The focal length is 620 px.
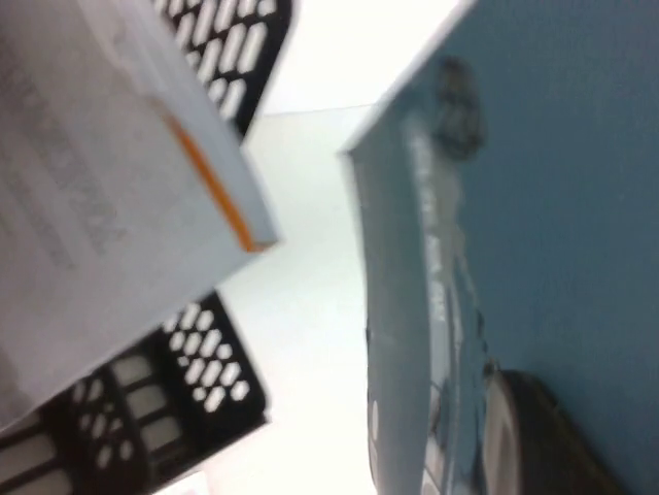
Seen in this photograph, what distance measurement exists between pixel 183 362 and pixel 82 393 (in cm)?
7.3

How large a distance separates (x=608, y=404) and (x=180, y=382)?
0.42m

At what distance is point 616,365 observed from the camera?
0.09m

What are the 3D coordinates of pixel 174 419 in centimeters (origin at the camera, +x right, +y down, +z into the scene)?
(-11.4, 12.3, 47.1)

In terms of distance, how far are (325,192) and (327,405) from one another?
26.2cm

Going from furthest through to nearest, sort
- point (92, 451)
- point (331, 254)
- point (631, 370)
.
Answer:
point (331, 254) > point (92, 451) > point (631, 370)

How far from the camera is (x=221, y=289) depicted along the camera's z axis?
0.58 meters

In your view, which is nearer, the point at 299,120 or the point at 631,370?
the point at 631,370

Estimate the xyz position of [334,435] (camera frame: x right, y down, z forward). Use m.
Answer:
(0.008, 0.168, 0.582)

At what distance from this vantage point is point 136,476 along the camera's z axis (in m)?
0.39

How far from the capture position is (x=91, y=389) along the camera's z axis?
0.43 meters

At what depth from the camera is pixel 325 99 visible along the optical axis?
0.80 m

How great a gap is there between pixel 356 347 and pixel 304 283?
0.09 meters

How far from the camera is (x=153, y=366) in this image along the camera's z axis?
483mm

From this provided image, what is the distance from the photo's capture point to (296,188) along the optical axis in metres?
0.71

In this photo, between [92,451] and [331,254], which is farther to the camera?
[331,254]

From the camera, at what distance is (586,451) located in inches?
3.27

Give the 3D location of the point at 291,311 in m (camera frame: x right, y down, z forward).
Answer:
(-0.034, 0.056, 0.622)

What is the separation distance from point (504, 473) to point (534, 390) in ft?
0.05

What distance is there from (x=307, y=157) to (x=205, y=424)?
386mm

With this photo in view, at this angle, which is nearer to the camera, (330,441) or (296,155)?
(330,441)

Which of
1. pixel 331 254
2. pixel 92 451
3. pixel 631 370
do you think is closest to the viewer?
pixel 631 370

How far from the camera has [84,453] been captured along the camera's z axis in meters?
0.42
